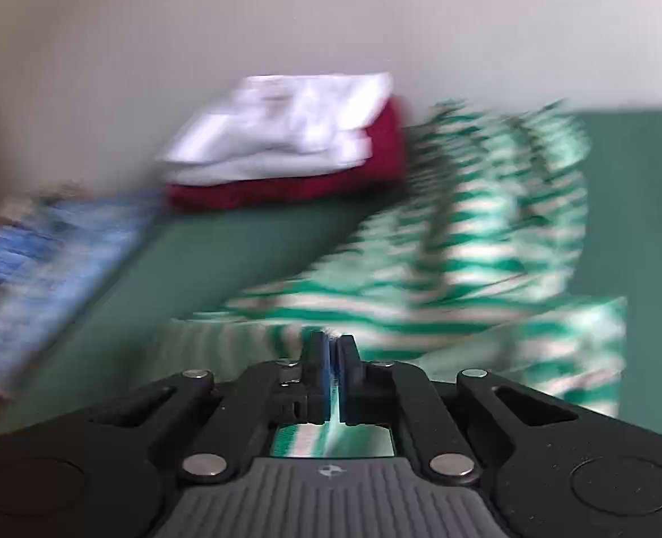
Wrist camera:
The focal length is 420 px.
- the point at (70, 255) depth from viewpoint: 58.7 centimeters
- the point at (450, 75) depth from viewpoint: 43.4 centimeters
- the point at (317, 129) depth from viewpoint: 35.6 centimeters
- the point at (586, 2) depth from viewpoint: 31.2 centimeters
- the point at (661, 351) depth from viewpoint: 16.6 centimeters
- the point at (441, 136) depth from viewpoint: 34.8 centimeters
